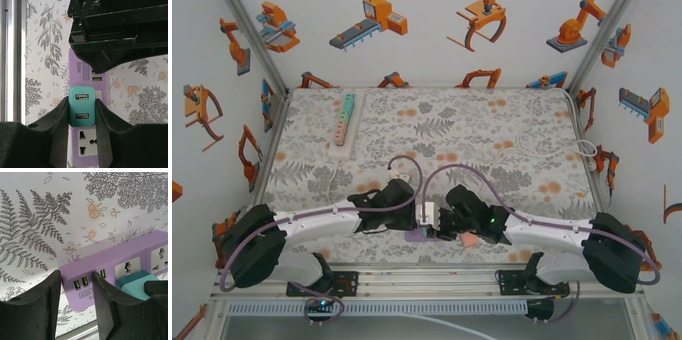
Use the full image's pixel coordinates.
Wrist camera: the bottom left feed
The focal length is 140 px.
> Is the plug near (134, 284) further left than the gripper is?
no
